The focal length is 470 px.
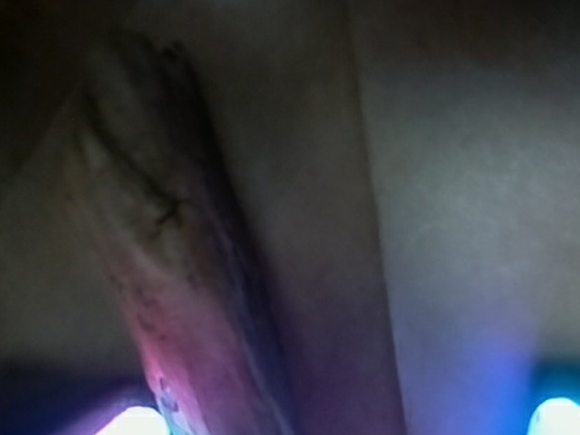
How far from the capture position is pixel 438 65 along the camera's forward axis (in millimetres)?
72

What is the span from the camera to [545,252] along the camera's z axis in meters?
0.07

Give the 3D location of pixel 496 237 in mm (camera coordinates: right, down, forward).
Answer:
(32, 3, 70)

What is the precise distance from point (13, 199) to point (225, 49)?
0.04 m

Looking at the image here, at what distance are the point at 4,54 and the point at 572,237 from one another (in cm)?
9.8

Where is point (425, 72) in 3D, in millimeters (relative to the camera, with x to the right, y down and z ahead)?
(21, -23, 72)

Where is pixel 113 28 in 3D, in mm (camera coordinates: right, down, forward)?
(-29, -30, 77)

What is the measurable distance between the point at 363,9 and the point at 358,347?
0.176 feet

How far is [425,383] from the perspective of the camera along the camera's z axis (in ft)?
0.24

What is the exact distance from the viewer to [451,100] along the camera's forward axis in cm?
7.1

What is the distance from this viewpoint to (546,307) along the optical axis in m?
0.07

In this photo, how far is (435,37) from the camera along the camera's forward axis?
0.07m

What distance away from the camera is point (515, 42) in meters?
0.07

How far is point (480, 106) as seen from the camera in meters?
0.07

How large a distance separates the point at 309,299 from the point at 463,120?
37 millimetres

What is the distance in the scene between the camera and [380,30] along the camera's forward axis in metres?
0.07

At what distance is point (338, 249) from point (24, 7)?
6.6 cm
